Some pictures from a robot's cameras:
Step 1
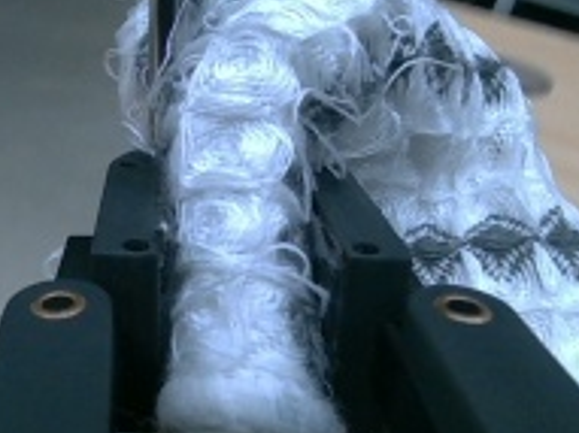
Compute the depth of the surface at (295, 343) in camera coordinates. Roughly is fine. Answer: 3 in from the camera.
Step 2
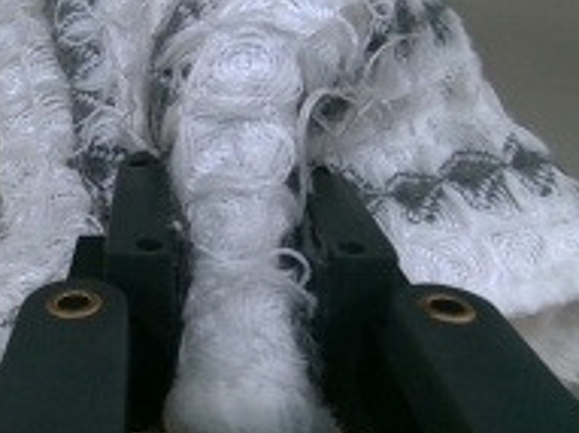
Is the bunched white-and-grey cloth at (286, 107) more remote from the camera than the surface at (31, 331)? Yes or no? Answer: yes
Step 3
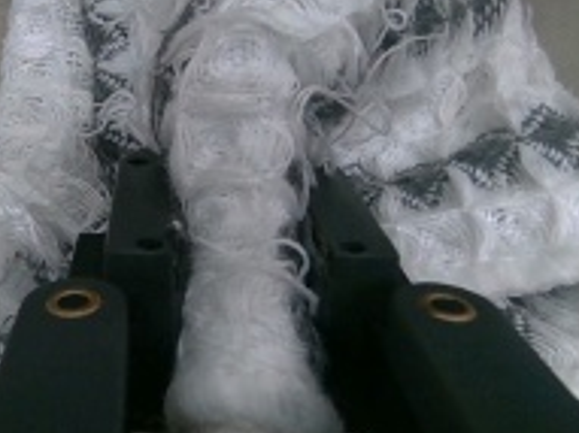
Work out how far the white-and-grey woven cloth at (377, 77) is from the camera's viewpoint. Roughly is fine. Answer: Roughly 5 in from the viewpoint.
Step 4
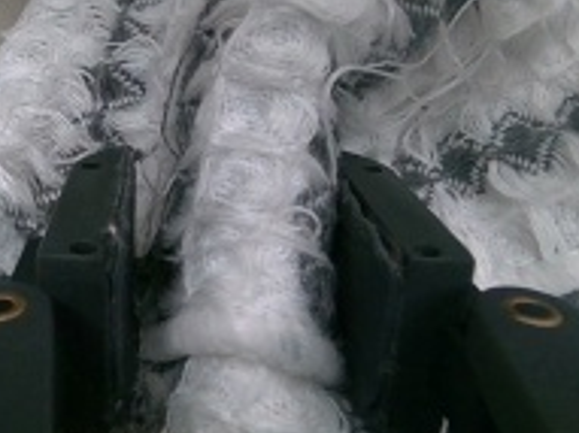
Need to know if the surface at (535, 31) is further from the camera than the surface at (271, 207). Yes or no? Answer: yes
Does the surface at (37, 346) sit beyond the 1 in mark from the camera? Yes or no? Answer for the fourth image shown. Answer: yes
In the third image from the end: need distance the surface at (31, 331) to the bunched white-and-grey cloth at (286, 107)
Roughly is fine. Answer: Somewhere around 2 in.
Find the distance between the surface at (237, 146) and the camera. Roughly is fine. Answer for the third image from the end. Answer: Approximately 4 in.
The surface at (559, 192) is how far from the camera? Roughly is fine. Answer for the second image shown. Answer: 5 in from the camera.
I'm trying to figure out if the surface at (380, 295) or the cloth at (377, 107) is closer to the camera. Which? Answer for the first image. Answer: The surface at (380, 295), by the look of it.
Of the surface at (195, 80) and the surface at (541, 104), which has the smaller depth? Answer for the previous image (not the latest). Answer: Closer: the surface at (195, 80)
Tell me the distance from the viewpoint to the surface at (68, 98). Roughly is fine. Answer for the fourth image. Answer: About 4 in.
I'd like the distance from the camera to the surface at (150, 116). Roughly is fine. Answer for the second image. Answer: I'd say 4 in.
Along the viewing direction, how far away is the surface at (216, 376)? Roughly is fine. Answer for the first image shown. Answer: It's about 3 in away.
